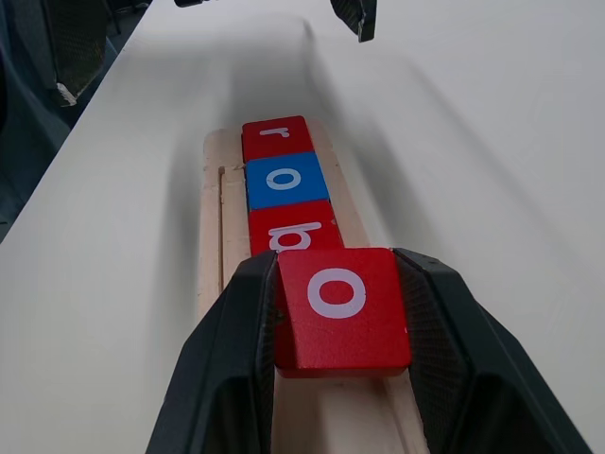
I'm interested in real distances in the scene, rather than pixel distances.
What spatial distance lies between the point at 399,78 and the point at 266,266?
0.612 ft

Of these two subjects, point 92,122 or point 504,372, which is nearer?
point 504,372

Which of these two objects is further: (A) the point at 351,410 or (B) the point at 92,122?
(B) the point at 92,122

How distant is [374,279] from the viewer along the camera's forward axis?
3.75 inches

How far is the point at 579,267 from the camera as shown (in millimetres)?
129

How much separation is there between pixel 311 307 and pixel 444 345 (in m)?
0.033

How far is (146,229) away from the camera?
0.526 ft

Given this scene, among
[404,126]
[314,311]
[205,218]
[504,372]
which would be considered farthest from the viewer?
[404,126]

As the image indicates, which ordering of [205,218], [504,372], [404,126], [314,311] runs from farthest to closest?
[404,126], [205,218], [314,311], [504,372]

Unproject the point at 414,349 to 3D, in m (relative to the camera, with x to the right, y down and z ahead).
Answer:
(0.026, 0.027, 0.083)

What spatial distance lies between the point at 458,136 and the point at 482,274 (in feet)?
0.277

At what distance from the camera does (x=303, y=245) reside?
115 mm

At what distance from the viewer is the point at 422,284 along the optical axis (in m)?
0.080

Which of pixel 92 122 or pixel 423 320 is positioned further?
pixel 92 122

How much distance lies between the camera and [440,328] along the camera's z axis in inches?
2.70

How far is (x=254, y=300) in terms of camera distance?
7.4 cm

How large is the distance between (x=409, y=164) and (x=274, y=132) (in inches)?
2.58

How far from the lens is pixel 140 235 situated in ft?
0.519

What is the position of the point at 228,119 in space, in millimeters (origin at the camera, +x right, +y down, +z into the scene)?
(-40, -61, 214)

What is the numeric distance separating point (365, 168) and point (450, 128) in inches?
2.15

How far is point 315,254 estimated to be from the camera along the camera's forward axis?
3.93 inches

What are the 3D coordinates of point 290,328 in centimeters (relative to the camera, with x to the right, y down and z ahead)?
(-0.2, 2.4, 8.8)

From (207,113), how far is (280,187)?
112mm
